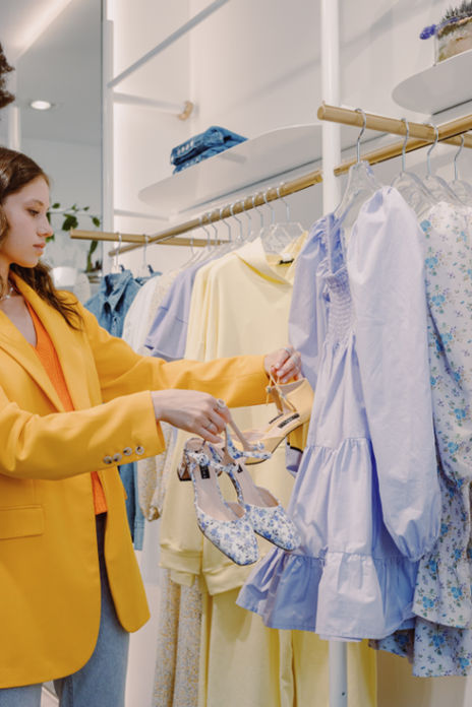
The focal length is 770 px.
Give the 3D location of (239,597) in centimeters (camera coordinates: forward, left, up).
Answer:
(161, -1, -51)

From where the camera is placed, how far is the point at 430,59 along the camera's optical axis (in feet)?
7.07

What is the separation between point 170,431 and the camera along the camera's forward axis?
222 centimetres

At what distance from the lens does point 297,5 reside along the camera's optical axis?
2.71 m

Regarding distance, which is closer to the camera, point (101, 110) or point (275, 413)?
point (275, 413)

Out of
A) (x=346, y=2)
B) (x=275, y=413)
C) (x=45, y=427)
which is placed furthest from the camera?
(x=346, y=2)

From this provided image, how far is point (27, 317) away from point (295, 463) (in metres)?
0.66

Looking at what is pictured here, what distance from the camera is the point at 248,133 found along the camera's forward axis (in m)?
3.01

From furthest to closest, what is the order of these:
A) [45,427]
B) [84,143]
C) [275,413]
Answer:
[84,143] > [275,413] > [45,427]

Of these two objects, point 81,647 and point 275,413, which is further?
point 275,413

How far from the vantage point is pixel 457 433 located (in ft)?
4.66

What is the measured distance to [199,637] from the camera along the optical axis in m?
2.07

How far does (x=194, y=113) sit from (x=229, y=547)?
8.16 feet

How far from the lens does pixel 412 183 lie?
1647 millimetres

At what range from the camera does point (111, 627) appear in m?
1.56

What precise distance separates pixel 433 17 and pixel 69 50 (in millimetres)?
2181

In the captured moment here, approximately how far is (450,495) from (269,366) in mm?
491

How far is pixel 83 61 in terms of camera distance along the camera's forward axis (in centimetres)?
373

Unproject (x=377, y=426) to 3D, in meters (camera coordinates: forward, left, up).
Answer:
(1.41, -0.26, -0.13)

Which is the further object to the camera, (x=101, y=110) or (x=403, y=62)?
(x=101, y=110)

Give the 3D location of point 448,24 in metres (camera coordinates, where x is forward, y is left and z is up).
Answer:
(1.84, -0.51, 0.78)

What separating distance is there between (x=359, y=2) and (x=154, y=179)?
56.5 inches

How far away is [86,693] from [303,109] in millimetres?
2000
